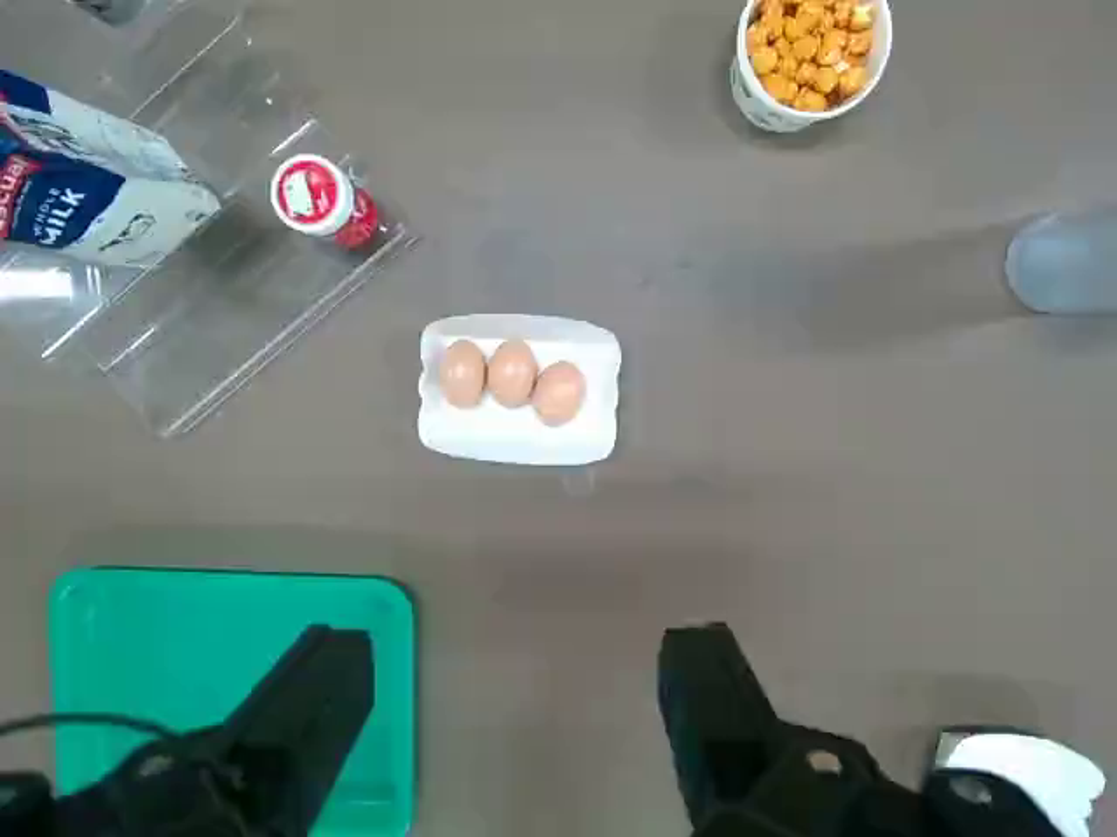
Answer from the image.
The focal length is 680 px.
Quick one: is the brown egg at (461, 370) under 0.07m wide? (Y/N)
Y
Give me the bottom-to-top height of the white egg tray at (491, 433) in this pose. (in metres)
0.016
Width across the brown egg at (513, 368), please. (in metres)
0.040
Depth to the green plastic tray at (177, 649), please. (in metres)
0.633
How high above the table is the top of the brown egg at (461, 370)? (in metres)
0.038
